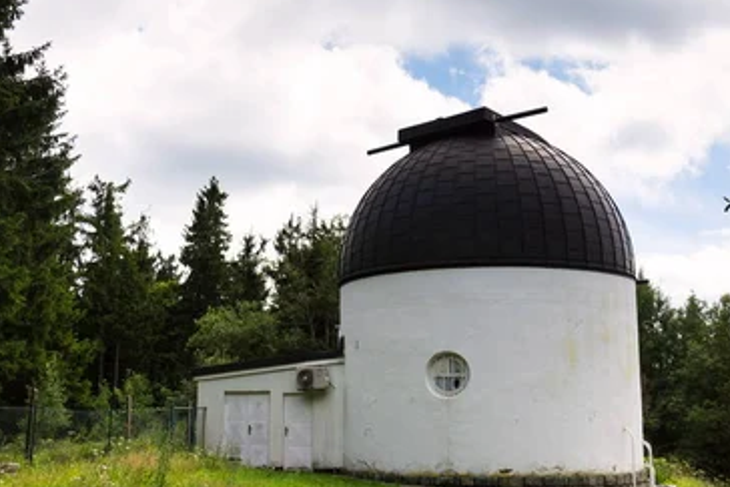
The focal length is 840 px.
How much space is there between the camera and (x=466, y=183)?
18667 mm

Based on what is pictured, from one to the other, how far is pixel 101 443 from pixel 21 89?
814cm

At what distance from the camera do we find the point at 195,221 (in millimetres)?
48914

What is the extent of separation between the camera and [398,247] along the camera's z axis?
61.3 ft

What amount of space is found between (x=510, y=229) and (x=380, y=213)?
10.5ft

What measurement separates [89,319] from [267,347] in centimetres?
1236

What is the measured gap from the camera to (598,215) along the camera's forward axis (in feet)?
62.3

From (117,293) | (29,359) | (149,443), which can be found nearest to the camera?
(149,443)

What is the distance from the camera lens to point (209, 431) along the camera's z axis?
72.1 ft

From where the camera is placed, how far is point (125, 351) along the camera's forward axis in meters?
43.2

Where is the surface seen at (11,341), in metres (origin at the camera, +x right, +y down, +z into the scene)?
(-8.66, 2.40, 20.72)

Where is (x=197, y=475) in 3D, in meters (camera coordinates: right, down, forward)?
(-2.58, 3.58, 13.04)

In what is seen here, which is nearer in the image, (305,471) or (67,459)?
(67,459)

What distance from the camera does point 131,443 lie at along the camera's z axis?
14964 mm

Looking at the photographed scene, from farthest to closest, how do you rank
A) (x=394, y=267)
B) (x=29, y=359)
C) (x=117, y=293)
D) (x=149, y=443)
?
(x=117, y=293), (x=29, y=359), (x=394, y=267), (x=149, y=443)

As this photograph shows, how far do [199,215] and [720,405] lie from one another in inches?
1158

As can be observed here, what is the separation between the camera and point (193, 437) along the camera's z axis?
21.7 m

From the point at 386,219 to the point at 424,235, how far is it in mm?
1206

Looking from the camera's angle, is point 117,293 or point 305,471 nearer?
point 305,471

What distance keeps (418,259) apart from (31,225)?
372 inches

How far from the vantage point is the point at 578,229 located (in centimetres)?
1835

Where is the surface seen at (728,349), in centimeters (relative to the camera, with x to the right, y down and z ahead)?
(1586, 463, 3643)

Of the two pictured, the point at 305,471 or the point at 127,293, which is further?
the point at 127,293
